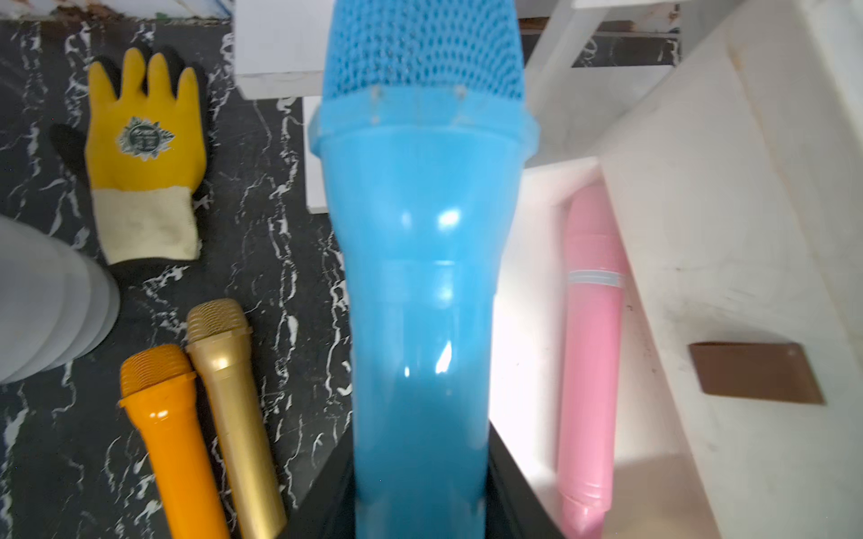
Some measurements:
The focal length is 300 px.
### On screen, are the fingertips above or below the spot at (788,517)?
Above

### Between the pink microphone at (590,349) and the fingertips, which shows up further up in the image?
The pink microphone at (590,349)

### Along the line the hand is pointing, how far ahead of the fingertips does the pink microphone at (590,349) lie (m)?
Roughly 0.095 metres

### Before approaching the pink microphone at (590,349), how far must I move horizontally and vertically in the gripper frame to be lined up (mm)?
114 millimetres right, 53 millimetres down

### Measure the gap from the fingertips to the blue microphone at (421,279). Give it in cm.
Roughly 5.8 centimetres

